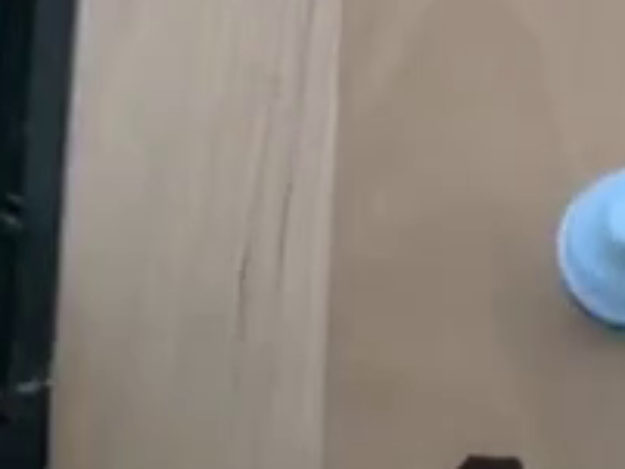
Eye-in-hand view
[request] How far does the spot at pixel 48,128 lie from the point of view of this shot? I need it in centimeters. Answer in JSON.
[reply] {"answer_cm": 16.7}
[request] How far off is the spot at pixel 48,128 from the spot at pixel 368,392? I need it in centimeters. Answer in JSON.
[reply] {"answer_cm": 6.6}
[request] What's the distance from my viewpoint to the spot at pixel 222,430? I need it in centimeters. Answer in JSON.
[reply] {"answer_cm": 15.2}
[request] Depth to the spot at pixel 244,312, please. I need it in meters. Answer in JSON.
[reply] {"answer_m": 0.154}
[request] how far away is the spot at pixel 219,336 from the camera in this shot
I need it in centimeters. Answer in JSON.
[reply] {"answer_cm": 15.4}
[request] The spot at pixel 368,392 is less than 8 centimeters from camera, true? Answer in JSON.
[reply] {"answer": false}
